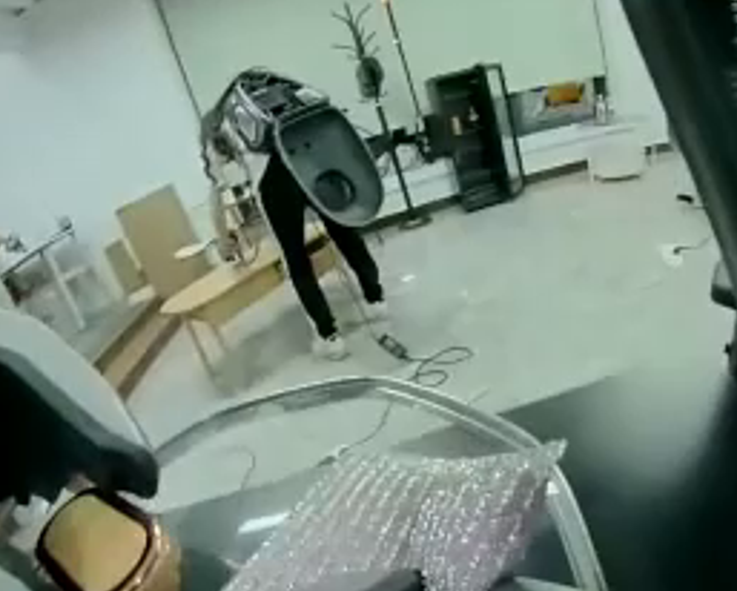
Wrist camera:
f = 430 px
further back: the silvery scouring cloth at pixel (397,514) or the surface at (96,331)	the surface at (96,331)
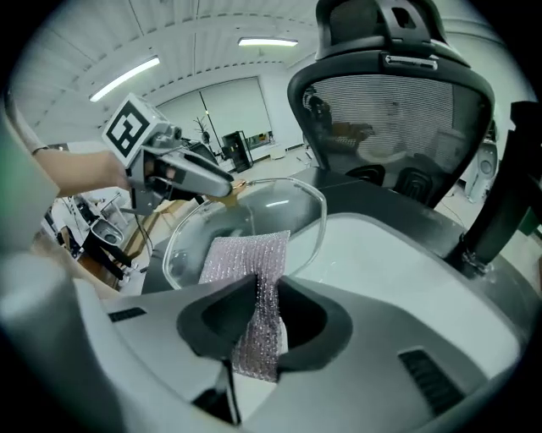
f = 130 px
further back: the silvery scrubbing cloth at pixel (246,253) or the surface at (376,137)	the surface at (376,137)
